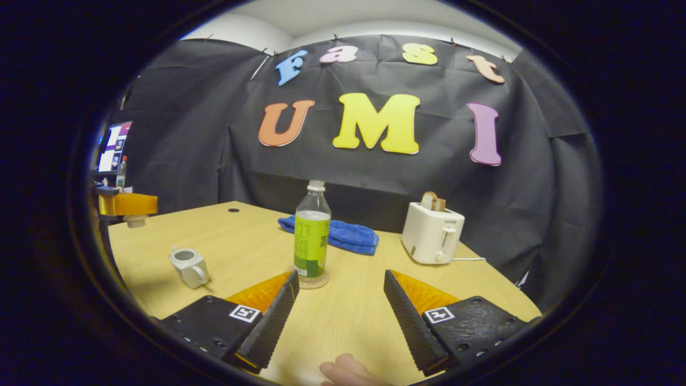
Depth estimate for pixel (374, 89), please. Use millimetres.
634mm

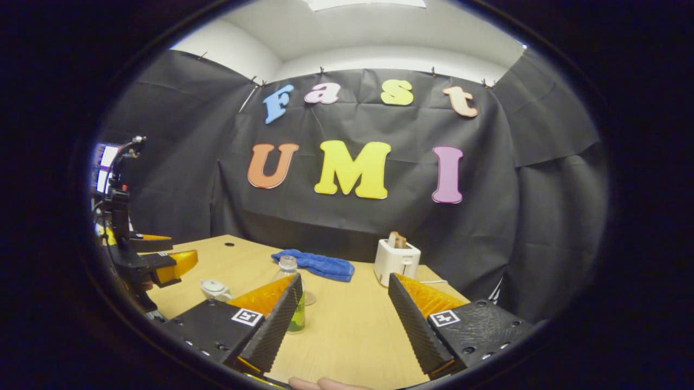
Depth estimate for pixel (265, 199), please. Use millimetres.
919mm

